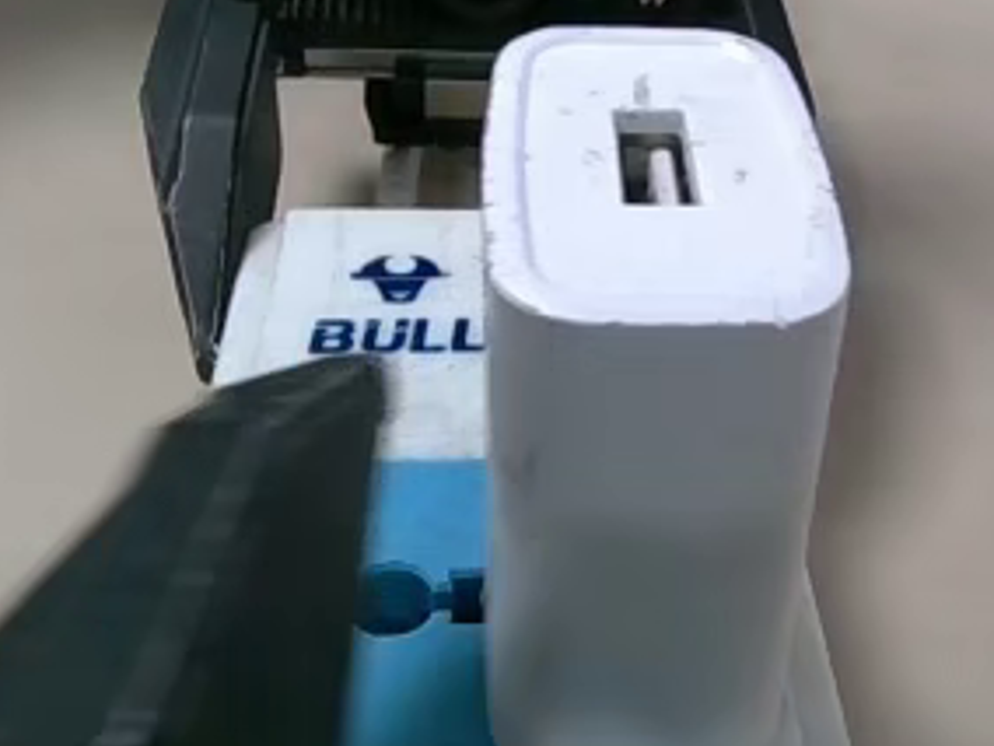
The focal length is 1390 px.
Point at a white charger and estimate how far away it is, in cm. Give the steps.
Pixel: (638, 408)
Edge pixels: (488, 409), (827, 409)
Size in pixels = 827 - 488 = 339 px
Actual size ≈ 2.4 cm
Distance = focal length * actual size / size in pixels = 1390 * 2.4 / 339 = 9.8 cm
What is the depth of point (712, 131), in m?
0.11
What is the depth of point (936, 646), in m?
0.17
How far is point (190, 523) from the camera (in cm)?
7.5
